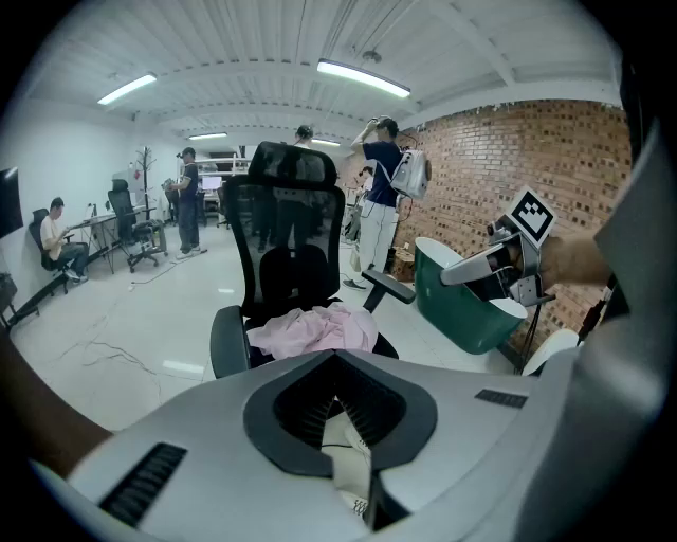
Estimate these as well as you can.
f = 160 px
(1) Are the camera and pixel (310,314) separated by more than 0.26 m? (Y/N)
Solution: Y
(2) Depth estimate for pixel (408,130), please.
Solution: The range from the camera to pixel (408,130) is 2.24 m.
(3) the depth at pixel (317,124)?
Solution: Pixel (317,124) sits 3.47 m from the camera.
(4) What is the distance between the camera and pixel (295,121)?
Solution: From the lens, pixel (295,121) is about 3.43 m away.
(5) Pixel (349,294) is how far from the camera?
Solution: Along the camera's viewing axis, pixel (349,294) is 1.67 m out.
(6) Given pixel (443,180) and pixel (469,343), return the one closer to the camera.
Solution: Comparing how far pixel (443,180) and pixel (469,343) are from the camera, the nearer is pixel (469,343).
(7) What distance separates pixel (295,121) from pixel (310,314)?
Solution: Pixel (295,121) and pixel (310,314) sit about 5.17 m from each other.
